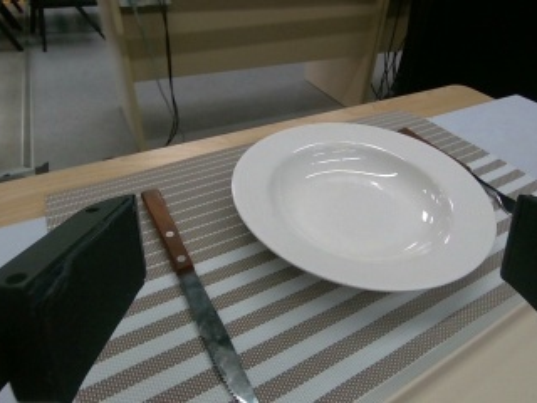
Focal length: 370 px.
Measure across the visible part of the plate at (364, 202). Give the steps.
Actual size ≈ 20.5 cm
Edge pixels: (232, 176), (493, 236)
Size in the image = sqrt((493 - 232)^2 + (236 - 176)^2) = 268 px
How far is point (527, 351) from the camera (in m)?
0.230
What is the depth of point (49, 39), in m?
2.835
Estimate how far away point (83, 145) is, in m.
1.691
